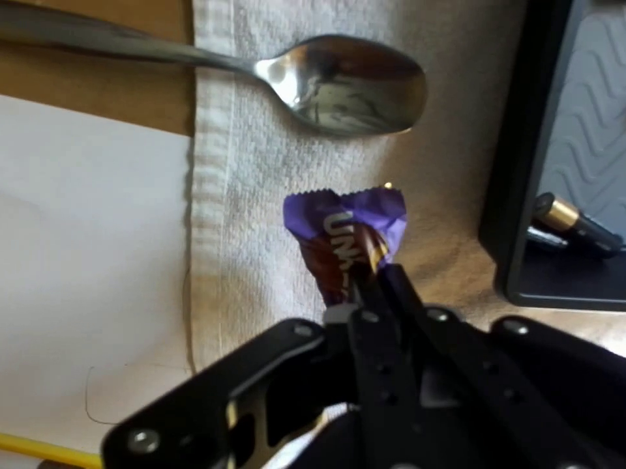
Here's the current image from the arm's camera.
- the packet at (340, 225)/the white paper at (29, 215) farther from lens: The white paper
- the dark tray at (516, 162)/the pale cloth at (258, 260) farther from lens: The pale cloth
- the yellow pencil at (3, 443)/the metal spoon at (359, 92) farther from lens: The yellow pencil
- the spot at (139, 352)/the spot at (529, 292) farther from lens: The spot at (139, 352)
